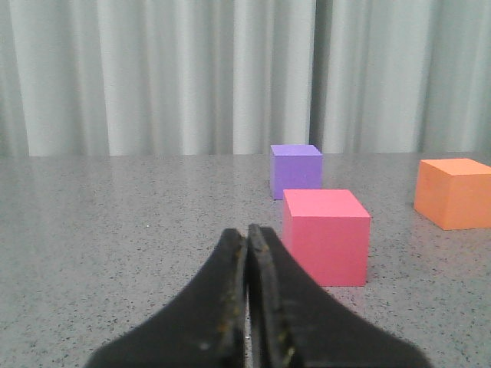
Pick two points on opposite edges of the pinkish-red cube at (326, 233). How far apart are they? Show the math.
Physical span ≈ 8.2 cm
Edge pixels: (326, 189), (326, 285)
Apparent span = 285 − 189 = 96 px
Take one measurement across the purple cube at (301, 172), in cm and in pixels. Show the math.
Physical span ≈ 6.5 cm
Edge pixels: (270, 172), (321, 172)
Apparent span = 321 − 270 = 51 px
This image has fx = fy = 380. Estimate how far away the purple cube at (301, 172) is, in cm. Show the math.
Depth = focal length × physical span / apparent span = 380 × 6.5 / 51 = 48.4 cm
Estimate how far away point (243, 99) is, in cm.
69.5
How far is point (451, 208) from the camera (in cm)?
39.9
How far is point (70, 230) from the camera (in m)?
0.400
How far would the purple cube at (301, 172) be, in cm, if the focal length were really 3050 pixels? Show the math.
Depth = focal length × physical span / apparent span = 3050 × 6.5 / 51 = 388.7 cm
